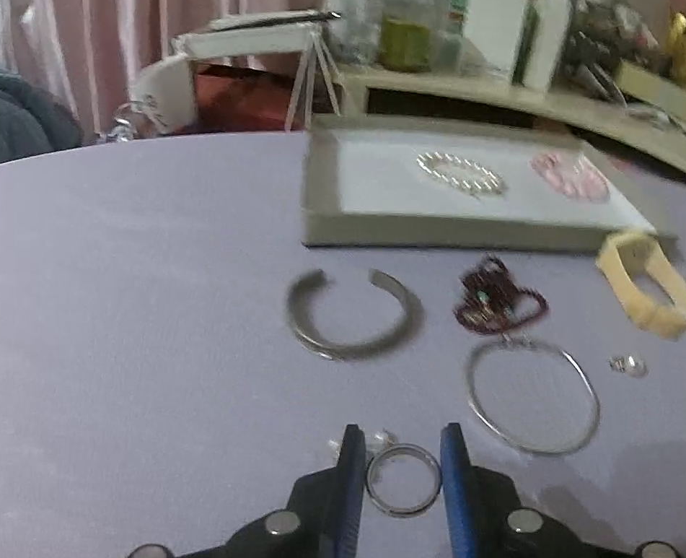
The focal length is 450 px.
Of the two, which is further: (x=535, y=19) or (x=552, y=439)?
(x=535, y=19)

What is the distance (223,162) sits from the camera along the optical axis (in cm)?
39.3

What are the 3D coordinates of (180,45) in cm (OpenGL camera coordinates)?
(-26.4, 37.1, -59.9)

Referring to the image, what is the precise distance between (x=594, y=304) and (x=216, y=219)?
10.59 inches

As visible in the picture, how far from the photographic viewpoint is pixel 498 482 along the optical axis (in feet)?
0.273

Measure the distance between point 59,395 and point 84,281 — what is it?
0.304 feet

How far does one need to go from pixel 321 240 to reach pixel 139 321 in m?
0.123

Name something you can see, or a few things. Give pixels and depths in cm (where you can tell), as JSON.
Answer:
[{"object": "shallow grey tray", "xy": [441, 234], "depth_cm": 28.2}, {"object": "silver cuff", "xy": [354, 314], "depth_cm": 24.2}, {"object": "pearl bracelet", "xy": [462, 173]}, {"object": "cream watch", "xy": [647, 281]}, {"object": "thin silver bangle", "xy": [531, 397]}, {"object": "small metal ring", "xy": [403, 481]}]

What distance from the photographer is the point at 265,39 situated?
1.994 feet

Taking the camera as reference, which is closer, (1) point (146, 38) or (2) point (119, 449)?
(2) point (119, 449)

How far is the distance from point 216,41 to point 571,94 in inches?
27.79

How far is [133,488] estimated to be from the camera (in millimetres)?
159

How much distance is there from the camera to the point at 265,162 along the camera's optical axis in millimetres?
391

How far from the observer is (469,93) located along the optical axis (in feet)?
2.267

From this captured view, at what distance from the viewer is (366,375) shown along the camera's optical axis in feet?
0.686

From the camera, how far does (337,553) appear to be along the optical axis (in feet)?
0.216

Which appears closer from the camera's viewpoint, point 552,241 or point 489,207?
point 552,241

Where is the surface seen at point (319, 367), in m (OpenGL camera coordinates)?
(-0.012, -0.042, -0.213)
